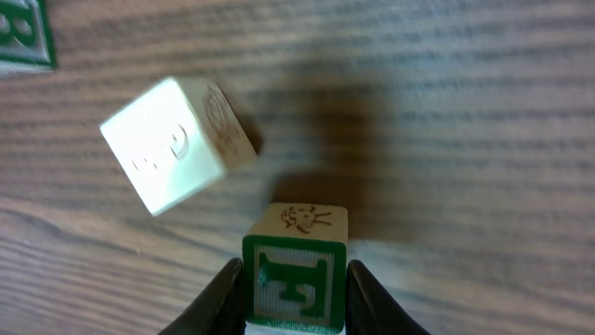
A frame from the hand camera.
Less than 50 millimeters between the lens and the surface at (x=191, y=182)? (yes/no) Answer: No
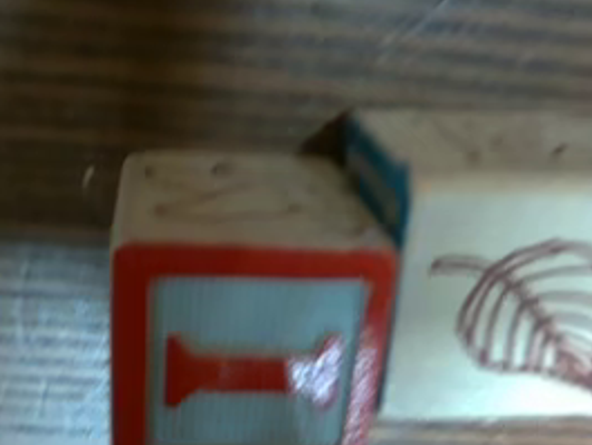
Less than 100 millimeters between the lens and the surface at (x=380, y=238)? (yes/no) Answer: Yes
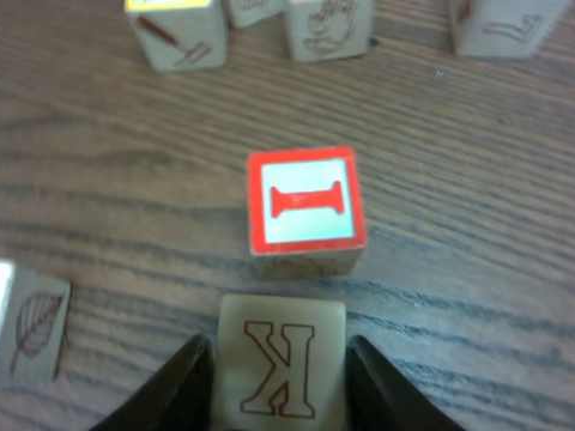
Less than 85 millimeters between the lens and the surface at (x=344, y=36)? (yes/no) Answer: No
